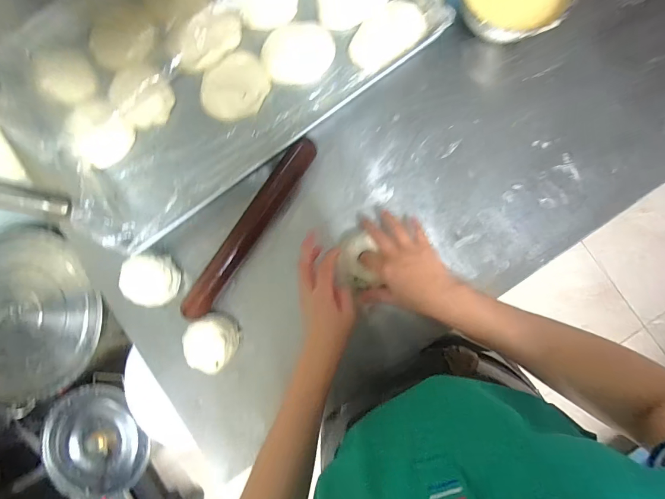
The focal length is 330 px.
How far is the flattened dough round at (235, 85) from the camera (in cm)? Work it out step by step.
Edges: (200, 85), (271, 85)
True size ≈ 11.1 cm
Apparent size = 271 − 200 = 71 px
Depth = focal length × true size / apparent size = 330 × 11.1 / 71 = 51.6 cm
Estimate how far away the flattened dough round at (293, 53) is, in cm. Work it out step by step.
Edges: (260, 55), (335, 54)
True size ≈ 12.1 cm
Apparent size = √((335 − 260)² + (55 − 54)²) = 75 px
Depth = focal length × true size / apparent size = 330 × 12.1 / 75 = 53.2 cm
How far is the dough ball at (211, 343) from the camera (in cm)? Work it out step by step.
Edges: (211, 312), (211, 374)
True size ≈ 9.1 cm
Apparent size = 374 − 312 = 62 px
Depth = focal length × true size / apparent size = 330 × 9.1 / 62 = 48.4 cm
